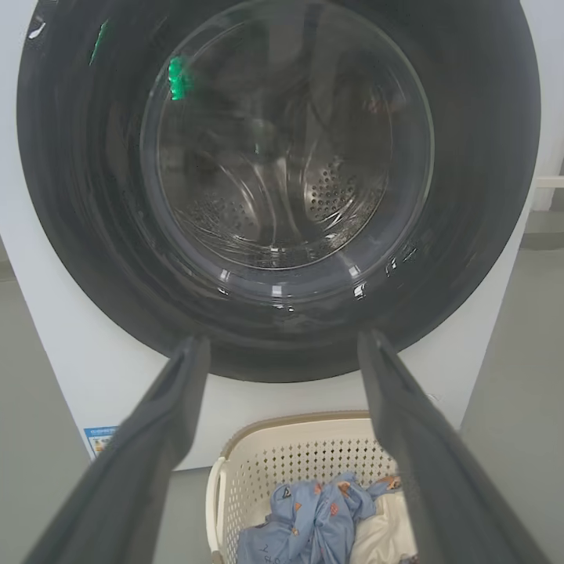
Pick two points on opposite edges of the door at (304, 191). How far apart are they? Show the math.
Real span ≈ 48.5 cm
Edge pixels: (29, 191), (528, 191)
Span in pixels = 528 − 29 = 499 px
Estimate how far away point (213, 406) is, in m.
0.535
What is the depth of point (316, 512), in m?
0.465
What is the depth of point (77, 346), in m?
0.455
